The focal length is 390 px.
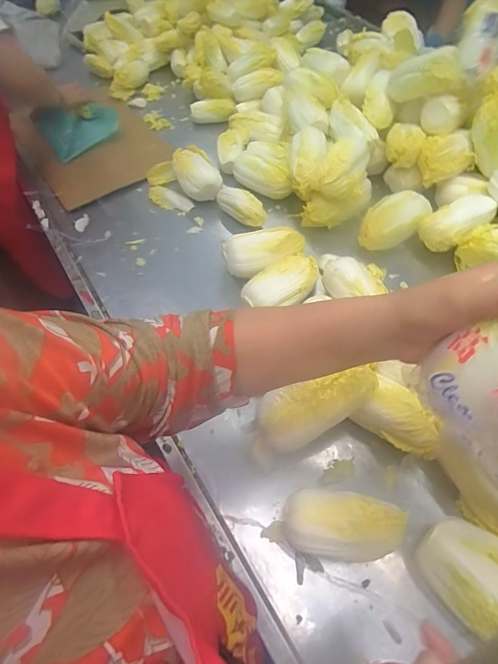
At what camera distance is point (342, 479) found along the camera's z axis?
506 millimetres

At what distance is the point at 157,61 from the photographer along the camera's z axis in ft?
3.419

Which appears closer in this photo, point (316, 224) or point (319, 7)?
point (316, 224)

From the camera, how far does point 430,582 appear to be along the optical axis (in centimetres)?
41.1

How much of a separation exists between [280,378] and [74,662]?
205 millimetres

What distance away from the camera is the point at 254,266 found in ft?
2.114

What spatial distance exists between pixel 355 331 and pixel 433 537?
0.293 m

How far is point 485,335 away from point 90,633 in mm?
263

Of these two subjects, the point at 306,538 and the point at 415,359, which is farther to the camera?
the point at 306,538

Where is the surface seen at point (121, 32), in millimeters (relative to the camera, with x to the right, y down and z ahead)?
(-355, -839, 1078)

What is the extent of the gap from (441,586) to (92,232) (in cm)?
76.9

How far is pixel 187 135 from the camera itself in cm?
93.0

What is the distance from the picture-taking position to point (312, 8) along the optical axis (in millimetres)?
1106

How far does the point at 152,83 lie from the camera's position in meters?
1.030

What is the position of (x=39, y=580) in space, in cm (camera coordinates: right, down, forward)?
(-9.4, 11.2, 18.7)

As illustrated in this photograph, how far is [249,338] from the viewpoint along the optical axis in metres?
0.310

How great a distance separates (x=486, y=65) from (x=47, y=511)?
2.795 feet

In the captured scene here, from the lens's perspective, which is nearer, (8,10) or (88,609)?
(88,609)

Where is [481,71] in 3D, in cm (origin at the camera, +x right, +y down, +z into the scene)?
(39.4, -44.1, 62.2)

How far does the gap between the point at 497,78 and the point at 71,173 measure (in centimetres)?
91.0

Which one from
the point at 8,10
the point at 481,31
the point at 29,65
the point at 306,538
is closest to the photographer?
the point at 306,538

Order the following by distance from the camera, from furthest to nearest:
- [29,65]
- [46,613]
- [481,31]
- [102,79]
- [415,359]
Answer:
[102,79] → [29,65] → [481,31] → [415,359] → [46,613]

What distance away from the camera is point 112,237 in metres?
0.756
